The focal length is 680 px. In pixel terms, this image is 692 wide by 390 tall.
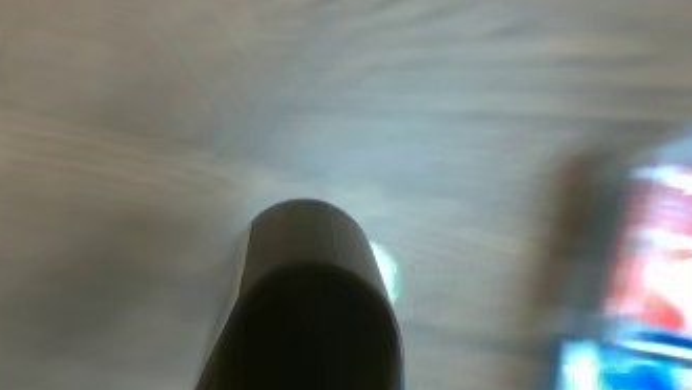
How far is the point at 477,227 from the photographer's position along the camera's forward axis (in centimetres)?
41.4

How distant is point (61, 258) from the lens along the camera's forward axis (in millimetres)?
375

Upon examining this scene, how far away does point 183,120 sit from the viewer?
0.383m

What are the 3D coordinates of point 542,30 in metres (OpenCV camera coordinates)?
(0.113, -0.095, 0.415)

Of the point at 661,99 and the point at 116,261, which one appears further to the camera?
the point at 661,99

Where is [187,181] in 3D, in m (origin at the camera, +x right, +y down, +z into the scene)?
(-0.091, -0.008, 0.385)

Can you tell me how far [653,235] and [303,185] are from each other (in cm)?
20.1

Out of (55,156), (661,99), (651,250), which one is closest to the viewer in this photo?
(55,156)

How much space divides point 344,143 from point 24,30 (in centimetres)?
18.9

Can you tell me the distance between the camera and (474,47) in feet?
1.341

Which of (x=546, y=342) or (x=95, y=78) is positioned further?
(x=546, y=342)

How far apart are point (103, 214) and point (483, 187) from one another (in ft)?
0.728

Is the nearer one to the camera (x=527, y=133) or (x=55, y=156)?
(x=55, y=156)

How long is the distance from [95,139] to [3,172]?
0.055 metres

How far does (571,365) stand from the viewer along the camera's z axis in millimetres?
418

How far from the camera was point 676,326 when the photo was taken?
1.328 ft

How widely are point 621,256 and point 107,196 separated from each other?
30.2cm

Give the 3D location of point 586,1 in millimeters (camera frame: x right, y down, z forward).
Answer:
(138, -112, 418)

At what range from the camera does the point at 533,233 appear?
16.54 inches

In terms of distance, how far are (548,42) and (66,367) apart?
34.0 centimetres

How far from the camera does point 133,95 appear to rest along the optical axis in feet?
1.239

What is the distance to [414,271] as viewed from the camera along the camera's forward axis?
1.343ft

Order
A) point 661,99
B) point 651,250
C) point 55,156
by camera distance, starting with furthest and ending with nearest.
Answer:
point 661,99, point 651,250, point 55,156
